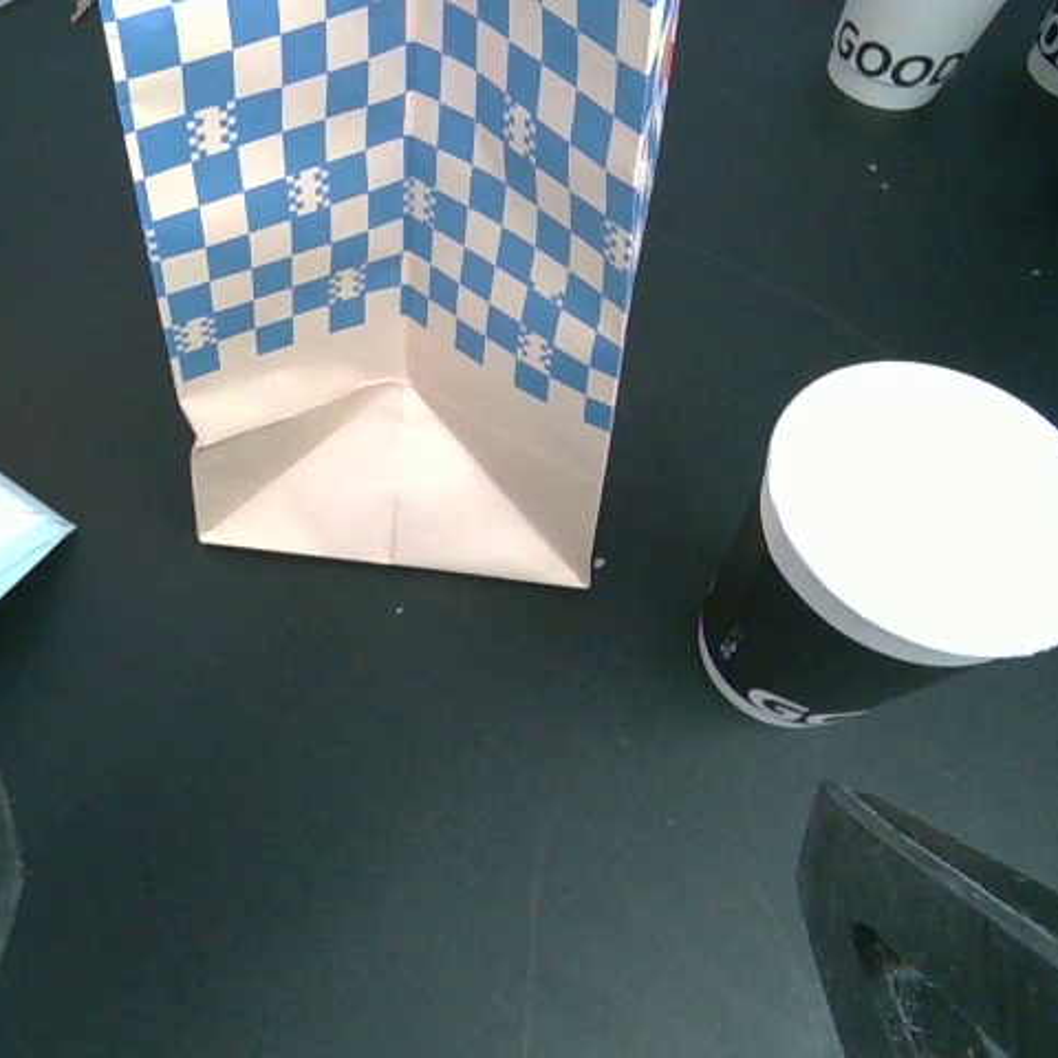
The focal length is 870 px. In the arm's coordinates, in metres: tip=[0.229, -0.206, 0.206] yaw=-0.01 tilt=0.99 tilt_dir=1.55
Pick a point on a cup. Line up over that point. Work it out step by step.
Cup: pixel (924, 534)
Going straight down, the gripper lands at: (404, 971)
Offset right in the image ≈ 0.132 m
Offset up in the image ≈ 0.093 m
Image right, in the arm's axes = (cos(yaw), sin(yaw)) = (cos(-0.01), sin(-0.01)) = (1.000, -0.010)
Image up, in the arm's axes = (-sin(yaw), cos(yaw)) = (0.010, 1.000)
Move = offset right * image right + offset up * image up = 0.132 * (1.000, -0.010) + 0.093 * (0.010, 1.000) = (0.133, 0.092) m
New position = tip + move = (0.229, -0.206) + (0.133, 0.092) = (0.362, -0.114) m
Length of the move = sqrt(0.133^2 + 0.092^2) = 0.162 m
Already lined up (within 0.02 m)? 0.162 >= 0.02, so no
